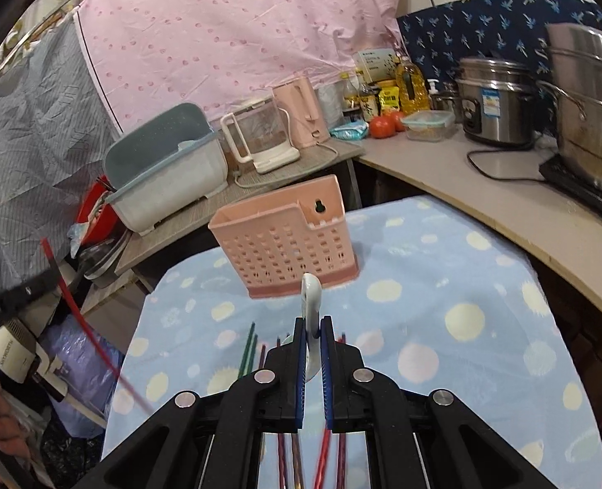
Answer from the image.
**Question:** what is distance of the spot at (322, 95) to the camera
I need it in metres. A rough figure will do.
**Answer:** 0.95 metres.

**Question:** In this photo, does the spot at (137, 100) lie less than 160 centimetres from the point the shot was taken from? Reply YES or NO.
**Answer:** YES.

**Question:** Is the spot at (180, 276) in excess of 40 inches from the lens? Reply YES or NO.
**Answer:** NO.

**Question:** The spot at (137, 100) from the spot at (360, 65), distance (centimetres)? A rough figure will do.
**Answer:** 92 centimetres.

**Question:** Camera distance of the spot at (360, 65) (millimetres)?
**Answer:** 921 millimetres.

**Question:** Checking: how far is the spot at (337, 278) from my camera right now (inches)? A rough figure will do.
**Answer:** 15 inches.

